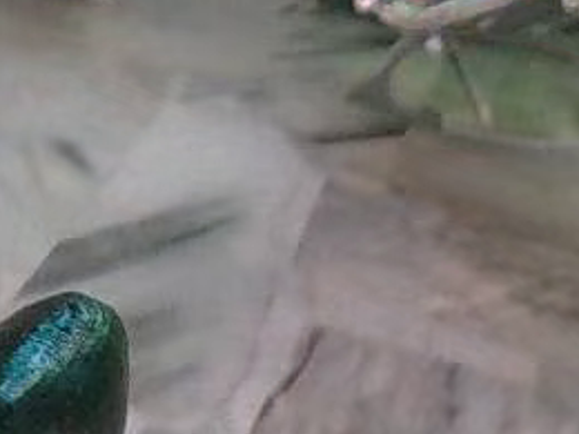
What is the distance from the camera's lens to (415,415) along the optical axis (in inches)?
43.60

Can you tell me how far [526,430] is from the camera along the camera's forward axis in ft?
3.643

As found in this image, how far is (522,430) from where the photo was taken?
43.68 inches

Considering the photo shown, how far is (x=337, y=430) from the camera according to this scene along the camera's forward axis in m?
1.073

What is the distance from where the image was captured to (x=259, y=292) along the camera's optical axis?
1.254 meters

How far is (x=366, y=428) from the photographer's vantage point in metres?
1.081

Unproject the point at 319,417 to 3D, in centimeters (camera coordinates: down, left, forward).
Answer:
(24.6, -3.7, 108.6)

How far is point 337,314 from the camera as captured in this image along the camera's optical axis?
4.059 ft

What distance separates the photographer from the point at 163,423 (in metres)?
1.048

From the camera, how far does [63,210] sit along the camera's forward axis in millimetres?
1343

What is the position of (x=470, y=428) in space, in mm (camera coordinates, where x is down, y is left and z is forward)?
(266, -228, 1102)
